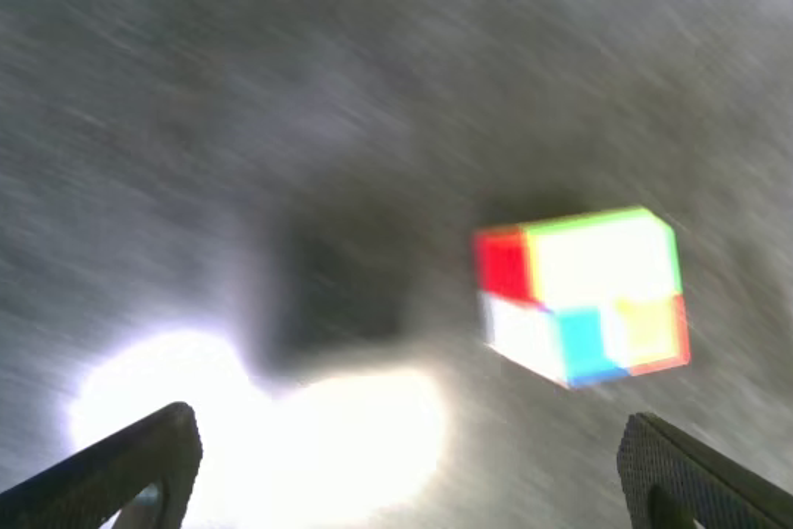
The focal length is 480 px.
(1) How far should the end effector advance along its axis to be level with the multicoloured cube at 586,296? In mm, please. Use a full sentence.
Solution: The multicoloured cube at 586,296 lies ahead of the gripper tips, along the gripper axis, by 71 mm.
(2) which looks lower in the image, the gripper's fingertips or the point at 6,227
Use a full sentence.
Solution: The gripper's fingertips are lower in the image.
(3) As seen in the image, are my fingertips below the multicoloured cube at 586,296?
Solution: Yes.
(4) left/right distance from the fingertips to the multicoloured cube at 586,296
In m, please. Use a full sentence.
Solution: To line the gripper up with the multicoloured cube at 586,296, it needs to move 0.06 m right.
